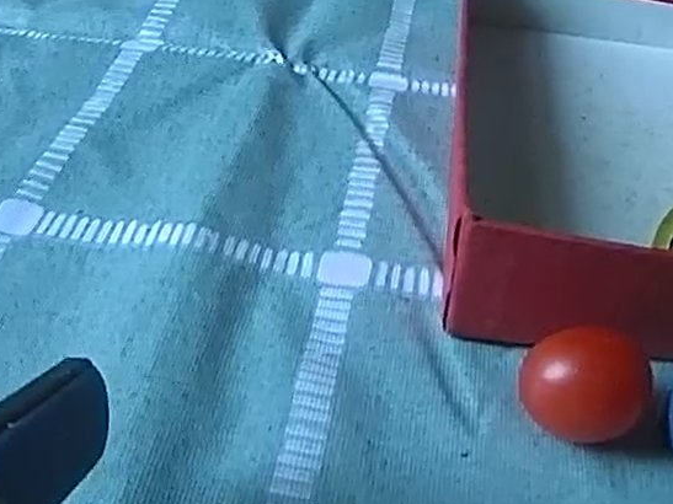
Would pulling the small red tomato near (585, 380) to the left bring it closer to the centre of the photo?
yes
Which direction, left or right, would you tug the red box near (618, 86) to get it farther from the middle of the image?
right
